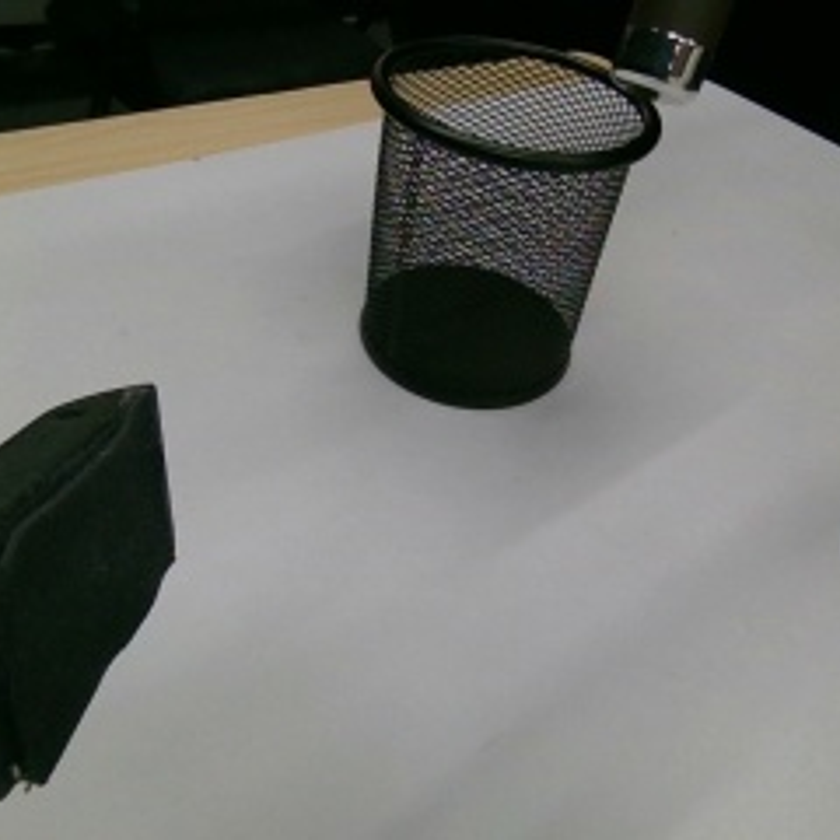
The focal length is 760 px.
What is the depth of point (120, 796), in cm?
16.8
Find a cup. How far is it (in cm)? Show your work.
Position in the image: (491, 225)
Edges: (373, 218), (607, 228)
Size in the image = sqrt((607 - 373)^2 + (228 - 218)^2) = 234 px
Real size: about 7.5 cm
Depth = focal length * real size / size in the image = 760 * 7.5 / 234 = 24.4 cm
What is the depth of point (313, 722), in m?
0.187
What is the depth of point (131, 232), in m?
0.319
